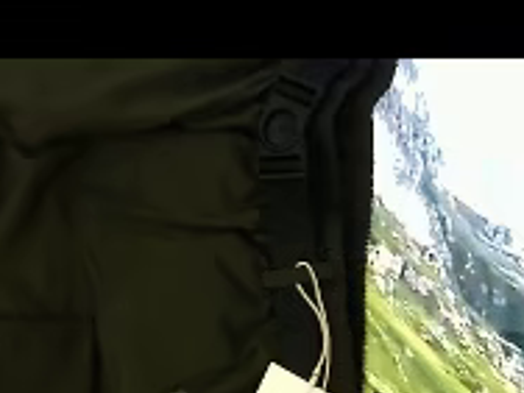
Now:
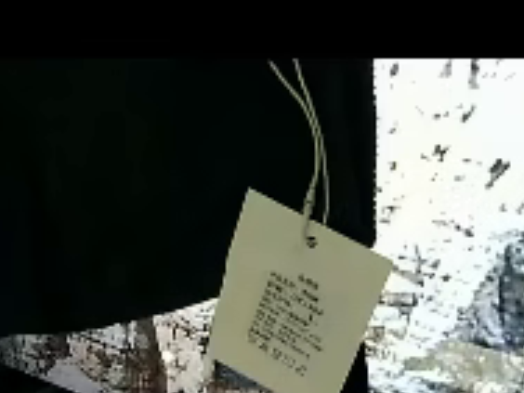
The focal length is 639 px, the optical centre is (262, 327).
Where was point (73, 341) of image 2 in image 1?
out of view
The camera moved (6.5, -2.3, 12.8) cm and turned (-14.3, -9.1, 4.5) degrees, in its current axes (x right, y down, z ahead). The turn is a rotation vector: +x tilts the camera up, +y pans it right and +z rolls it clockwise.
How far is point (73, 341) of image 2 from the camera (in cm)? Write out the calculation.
Match in image 1: out of view, so can't triangulate
Depth ≈ 39.1 cm
